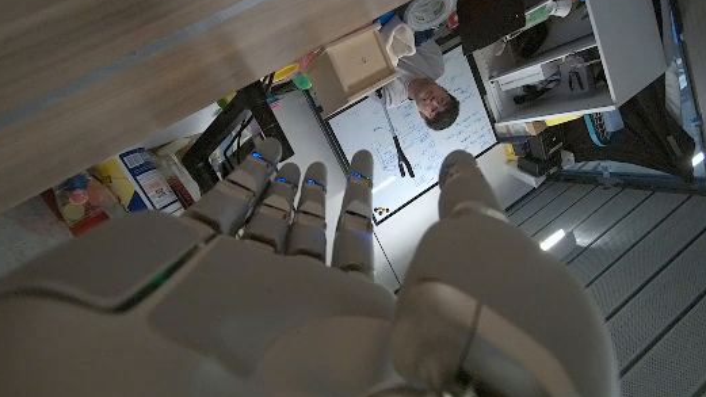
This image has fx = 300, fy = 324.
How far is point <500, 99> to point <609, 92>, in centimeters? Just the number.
80.4
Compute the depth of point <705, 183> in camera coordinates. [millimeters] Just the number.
1797
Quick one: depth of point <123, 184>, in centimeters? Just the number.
71.7
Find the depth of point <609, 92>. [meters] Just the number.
1.678
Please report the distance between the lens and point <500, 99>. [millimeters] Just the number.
2408
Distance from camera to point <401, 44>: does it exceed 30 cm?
Yes.
